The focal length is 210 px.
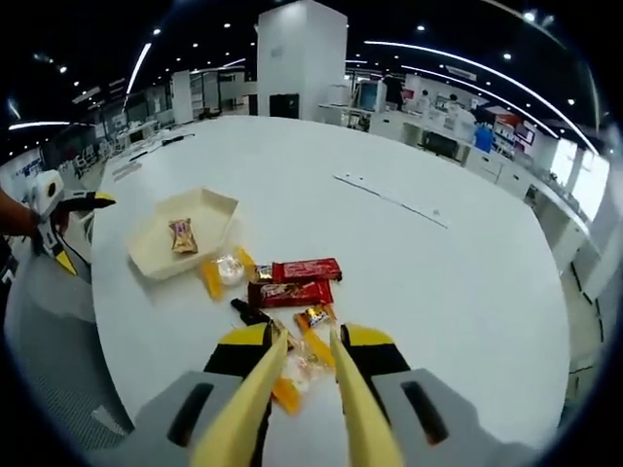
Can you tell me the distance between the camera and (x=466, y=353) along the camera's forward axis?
0.535 ft

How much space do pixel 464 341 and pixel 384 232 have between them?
0.222 meters

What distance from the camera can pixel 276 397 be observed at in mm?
143

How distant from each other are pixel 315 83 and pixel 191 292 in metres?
3.147

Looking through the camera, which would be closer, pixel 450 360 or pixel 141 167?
pixel 450 360

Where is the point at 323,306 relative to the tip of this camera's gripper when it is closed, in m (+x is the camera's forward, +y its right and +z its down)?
(0.094, 0.006, 0.024)

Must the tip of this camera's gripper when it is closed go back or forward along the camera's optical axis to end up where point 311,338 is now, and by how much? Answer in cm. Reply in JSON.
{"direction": "forward", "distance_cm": 6.4}

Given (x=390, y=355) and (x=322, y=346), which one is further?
(x=322, y=346)

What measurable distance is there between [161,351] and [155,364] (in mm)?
19

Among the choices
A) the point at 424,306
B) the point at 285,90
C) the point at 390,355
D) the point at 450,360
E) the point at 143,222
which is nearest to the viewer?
the point at 390,355

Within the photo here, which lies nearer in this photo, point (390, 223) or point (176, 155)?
point (390, 223)

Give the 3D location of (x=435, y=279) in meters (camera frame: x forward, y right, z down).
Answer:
(0.255, 0.187, 0.063)

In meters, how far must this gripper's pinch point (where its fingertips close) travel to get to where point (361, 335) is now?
0.041

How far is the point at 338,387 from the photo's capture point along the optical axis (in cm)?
15.6

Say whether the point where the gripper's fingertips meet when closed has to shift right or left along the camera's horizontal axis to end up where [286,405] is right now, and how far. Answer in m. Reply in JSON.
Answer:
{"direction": "left", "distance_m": 0.030}

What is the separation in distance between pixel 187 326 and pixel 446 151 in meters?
3.385

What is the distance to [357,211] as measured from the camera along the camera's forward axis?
379 mm

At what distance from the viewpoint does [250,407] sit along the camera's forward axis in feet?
0.147

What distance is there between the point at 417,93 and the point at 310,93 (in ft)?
14.872

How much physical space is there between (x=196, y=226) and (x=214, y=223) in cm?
3.7

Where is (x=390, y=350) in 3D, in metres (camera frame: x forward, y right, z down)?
(0.075, 0.036, 0.050)

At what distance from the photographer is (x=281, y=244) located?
12.03 inches

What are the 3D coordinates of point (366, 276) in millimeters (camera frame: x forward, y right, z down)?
(262, 78, 54)

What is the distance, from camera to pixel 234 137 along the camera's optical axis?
32.36 inches

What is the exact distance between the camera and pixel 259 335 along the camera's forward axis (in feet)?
0.287

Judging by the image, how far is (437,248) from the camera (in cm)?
30.5

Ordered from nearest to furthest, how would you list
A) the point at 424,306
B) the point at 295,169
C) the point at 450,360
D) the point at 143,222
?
the point at 450,360
the point at 424,306
the point at 143,222
the point at 295,169
